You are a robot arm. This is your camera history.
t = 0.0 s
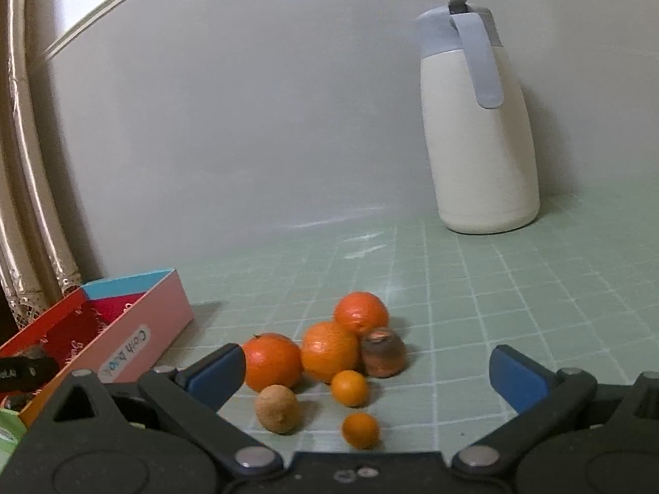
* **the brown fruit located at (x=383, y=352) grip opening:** 28 mm
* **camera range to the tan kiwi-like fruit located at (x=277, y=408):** 188 mm
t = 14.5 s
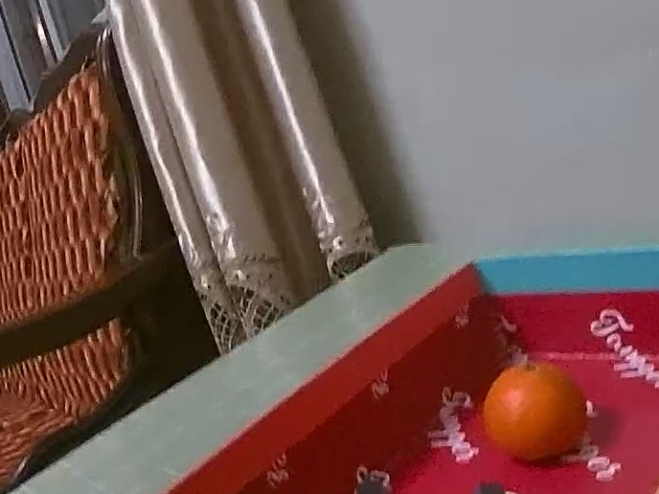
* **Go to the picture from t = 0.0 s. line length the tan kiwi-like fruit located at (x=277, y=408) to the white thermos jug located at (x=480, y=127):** 322 mm
